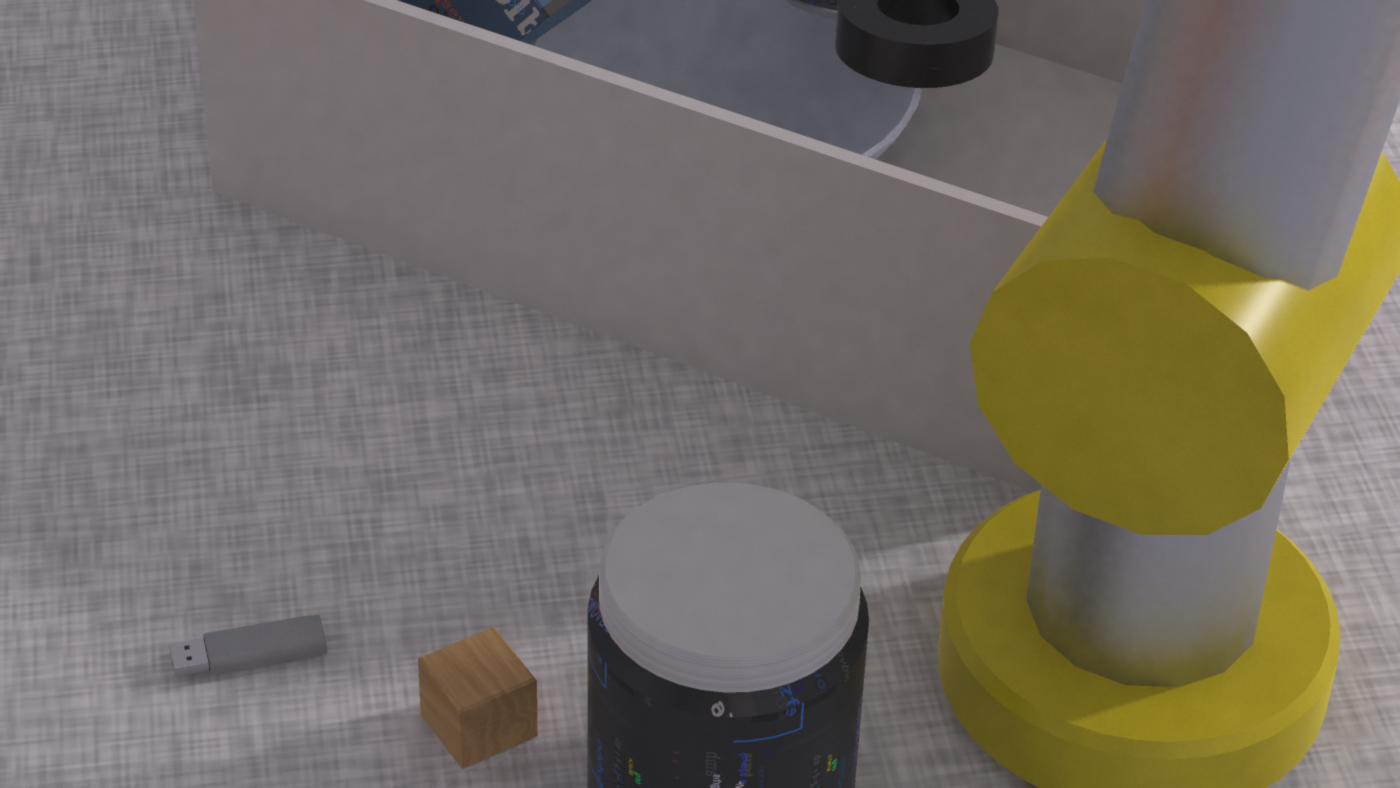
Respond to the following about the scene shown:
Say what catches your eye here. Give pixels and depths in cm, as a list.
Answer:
- jar (726, 645): 91.2 cm
- block (478, 697): 100.7 cm

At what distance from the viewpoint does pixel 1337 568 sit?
110.4cm

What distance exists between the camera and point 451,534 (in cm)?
110.6

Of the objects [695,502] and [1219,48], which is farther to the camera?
[695,502]

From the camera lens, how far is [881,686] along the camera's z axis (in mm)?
1055

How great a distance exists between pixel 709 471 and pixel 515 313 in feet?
0.383

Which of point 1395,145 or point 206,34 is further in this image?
point 1395,145

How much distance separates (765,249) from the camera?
1.124m

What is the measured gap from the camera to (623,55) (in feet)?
4.262

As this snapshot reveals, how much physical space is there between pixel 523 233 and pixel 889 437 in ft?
0.531

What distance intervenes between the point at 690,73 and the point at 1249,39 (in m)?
0.494

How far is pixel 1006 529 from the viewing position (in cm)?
106.4

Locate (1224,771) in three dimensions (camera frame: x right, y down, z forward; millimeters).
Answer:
(170, 123, 1000)

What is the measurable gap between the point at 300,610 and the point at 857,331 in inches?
8.90

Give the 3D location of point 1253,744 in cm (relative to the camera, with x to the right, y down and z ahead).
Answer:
(17.9, 11.4, 99.7)

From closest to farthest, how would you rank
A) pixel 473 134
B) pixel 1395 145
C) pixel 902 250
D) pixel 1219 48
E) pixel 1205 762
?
pixel 1219 48, pixel 1205 762, pixel 902 250, pixel 473 134, pixel 1395 145

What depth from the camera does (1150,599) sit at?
984 millimetres

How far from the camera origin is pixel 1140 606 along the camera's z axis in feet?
3.234
